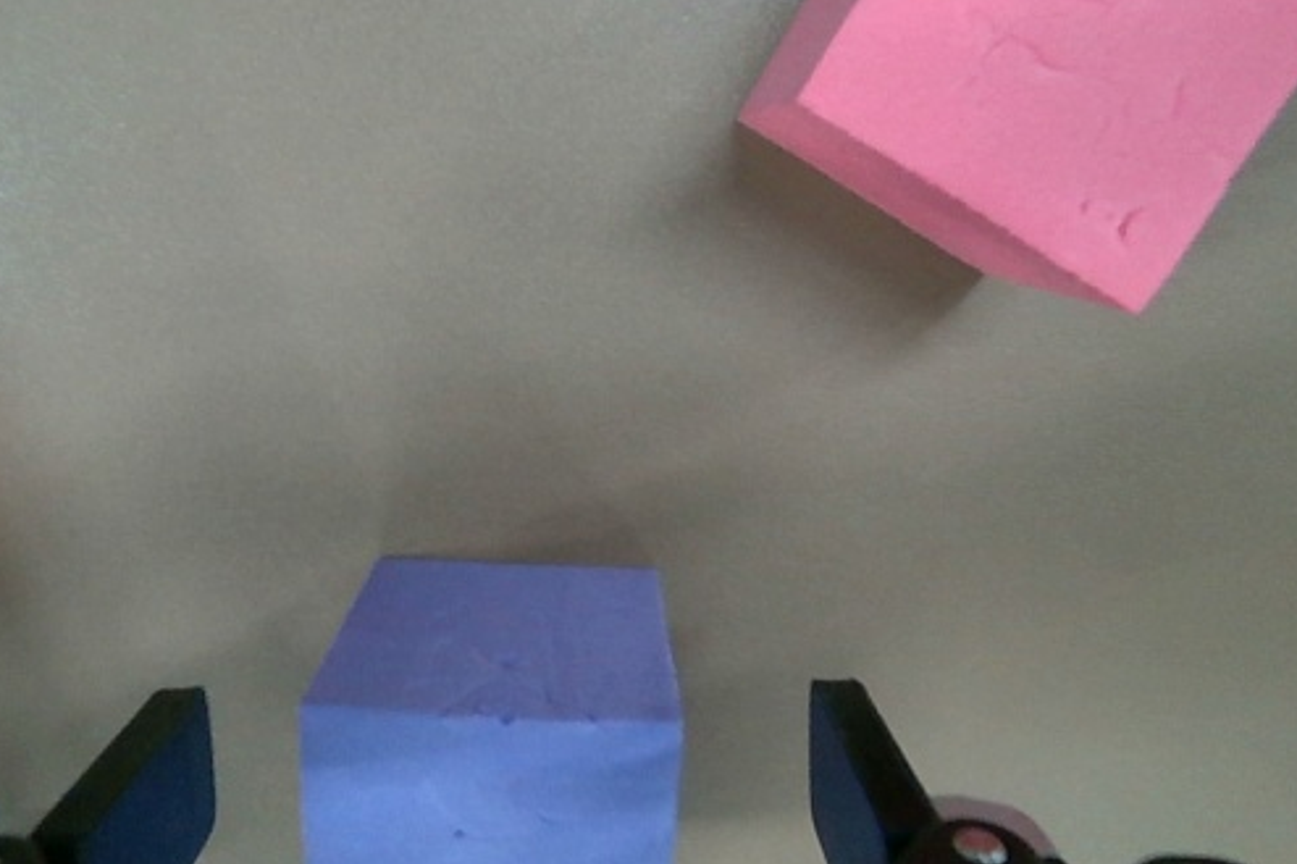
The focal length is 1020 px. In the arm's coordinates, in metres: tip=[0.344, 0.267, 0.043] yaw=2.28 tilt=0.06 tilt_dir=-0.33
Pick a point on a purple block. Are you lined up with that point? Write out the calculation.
Purple block: pixel (494, 720)
Going straight down, the gripper lands at: (511, 702)
Gap right in the picture ≈ -0.002 m
Gap up in the picture ≈ 0.001 m
Picture right, in the arm's axes = (cos(yaw), sin(yaw)) = (cos(2.28), sin(2.28)) = (-0.651, 0.759)
Picture up, in the arm's axes = (-sin(yaw), cos(yaw)) = (-0.759, -0.651)
Move = gap right × picture right + gap up × picture up = -0.002 × (-0.651, 0.759) + 0.001 × (-0.759, -0.651) = (0.001, -0.002) m
Goal = tip + move = (0.344, 0.267) + (0.001, -0.002) = (0.345, 0.265) m
Distance to move = √(0.001² + (-0.002)²) = 0.002 m
Lined up (within 0.02 m)? 0.002 < 0.02, so yes
